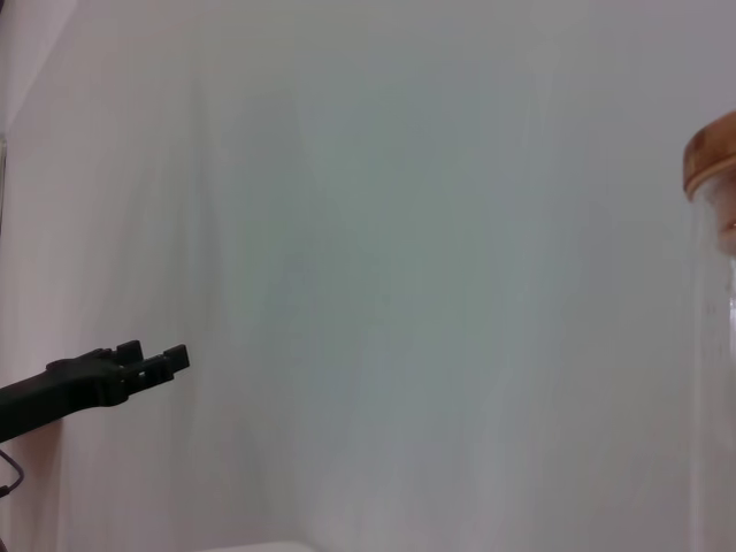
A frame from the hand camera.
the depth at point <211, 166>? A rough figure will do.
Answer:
Roughly 60 cm.
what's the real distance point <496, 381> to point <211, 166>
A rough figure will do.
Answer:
My estimate is 34 cm.
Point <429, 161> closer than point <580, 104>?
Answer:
no
